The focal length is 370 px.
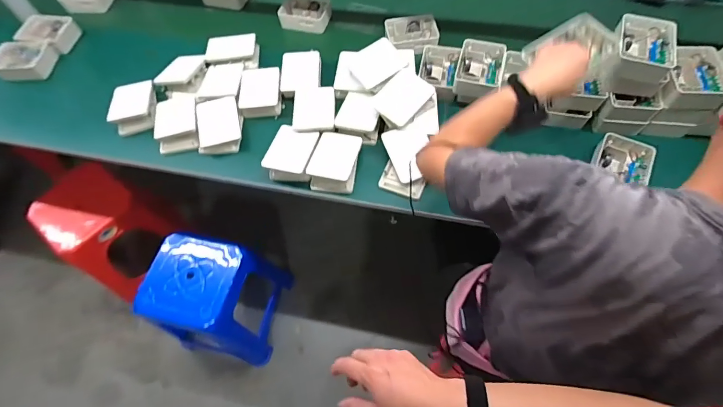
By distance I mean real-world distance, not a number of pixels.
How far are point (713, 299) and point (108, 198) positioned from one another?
5.603ft

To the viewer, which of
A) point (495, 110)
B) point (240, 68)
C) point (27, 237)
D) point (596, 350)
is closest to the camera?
point (596, 350)

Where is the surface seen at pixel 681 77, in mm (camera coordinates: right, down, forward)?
(705, -279, 813)

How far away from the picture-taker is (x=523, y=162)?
1.662ft

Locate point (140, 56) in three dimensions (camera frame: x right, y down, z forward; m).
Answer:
(-0.761, -0.505, 1.271)

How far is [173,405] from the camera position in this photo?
4.221 feet

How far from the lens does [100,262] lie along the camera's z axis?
1.18 m

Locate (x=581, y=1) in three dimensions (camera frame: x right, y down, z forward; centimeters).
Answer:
(76.3, -70.0, 127.9)

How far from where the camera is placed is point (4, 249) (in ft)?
5.21

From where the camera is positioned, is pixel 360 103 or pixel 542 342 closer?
pixel 542 342

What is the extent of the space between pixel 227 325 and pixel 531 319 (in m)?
0.90

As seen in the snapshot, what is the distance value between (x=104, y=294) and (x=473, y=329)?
162.7cm

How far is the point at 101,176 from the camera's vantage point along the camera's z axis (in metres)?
1.43

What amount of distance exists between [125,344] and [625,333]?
1567 millimetres

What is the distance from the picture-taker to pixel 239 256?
3.726 ft

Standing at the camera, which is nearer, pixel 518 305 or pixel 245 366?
pixel 518 305

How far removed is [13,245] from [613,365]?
7.080 feet

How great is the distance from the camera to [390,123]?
88.0 cm

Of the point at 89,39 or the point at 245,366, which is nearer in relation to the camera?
the point at 89,39

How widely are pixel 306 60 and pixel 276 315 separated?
961 mm

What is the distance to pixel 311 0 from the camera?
1.11 meters

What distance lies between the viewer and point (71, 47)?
111.6 cm

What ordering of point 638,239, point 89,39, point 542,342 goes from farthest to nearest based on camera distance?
point 89,39, point 542,342, point 638,239
